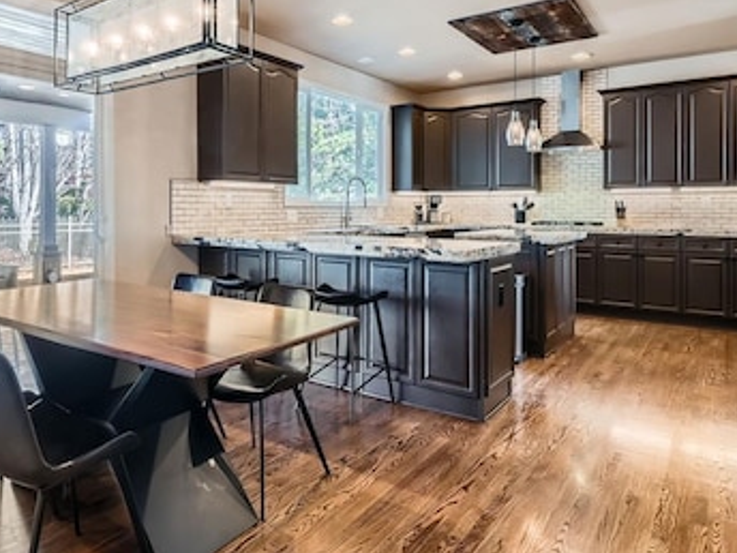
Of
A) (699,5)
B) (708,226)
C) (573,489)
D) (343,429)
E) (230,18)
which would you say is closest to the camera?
(230,18)

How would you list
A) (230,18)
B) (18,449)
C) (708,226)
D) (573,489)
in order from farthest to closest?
(708,226) → (573,489) → (230,18) → (18,449)

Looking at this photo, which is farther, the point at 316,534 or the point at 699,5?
the point at 699,5

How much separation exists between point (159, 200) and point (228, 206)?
2.52 ft

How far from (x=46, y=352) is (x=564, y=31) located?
4908 millimetres

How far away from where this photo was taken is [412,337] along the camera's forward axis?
3758mm

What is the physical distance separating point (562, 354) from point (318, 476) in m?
2.93

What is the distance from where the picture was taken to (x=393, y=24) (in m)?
5.06

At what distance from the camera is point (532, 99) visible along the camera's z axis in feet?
23.7

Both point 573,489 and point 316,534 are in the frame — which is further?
point 573,489

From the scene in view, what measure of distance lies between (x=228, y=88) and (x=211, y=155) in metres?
0.53

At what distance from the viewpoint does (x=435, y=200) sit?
318 inches

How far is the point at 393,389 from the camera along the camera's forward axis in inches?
151

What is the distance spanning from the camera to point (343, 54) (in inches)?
236

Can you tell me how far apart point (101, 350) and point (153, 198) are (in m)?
2.63

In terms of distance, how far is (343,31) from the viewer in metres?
5.19

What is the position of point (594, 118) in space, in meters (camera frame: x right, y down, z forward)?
(2.45, -1.80, 7.05)

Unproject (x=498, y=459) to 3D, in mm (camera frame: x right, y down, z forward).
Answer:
(571, 836, 3061)

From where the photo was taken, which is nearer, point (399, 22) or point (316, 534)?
point (316, 534)

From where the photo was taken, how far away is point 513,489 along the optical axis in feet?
9.04

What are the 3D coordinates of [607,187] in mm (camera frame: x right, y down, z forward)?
(2559, -1029, 7074)

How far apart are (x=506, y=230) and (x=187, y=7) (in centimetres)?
488

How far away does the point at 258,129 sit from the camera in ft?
15.5
